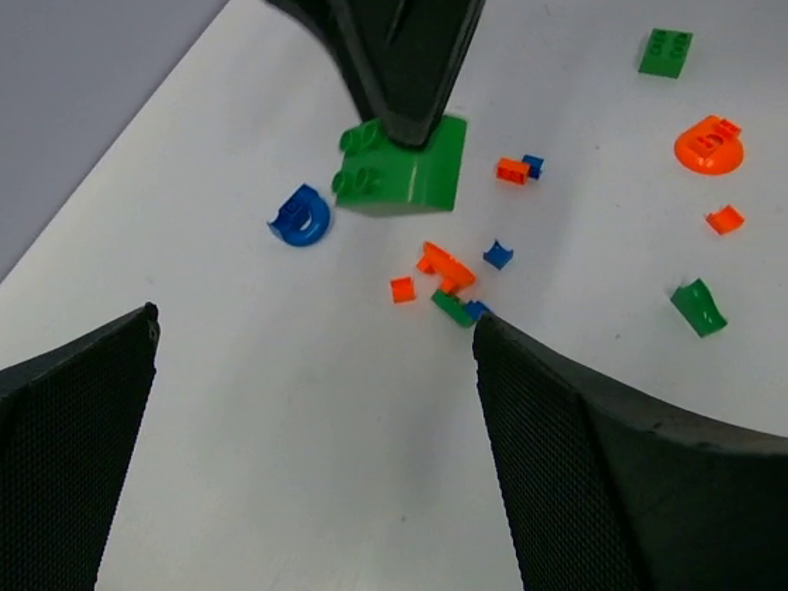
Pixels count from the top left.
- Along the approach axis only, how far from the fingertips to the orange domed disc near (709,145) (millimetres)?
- The orange domed disc near (709,145) is 248 millimetres ahead.
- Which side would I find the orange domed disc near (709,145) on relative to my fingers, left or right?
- Right, that's it.
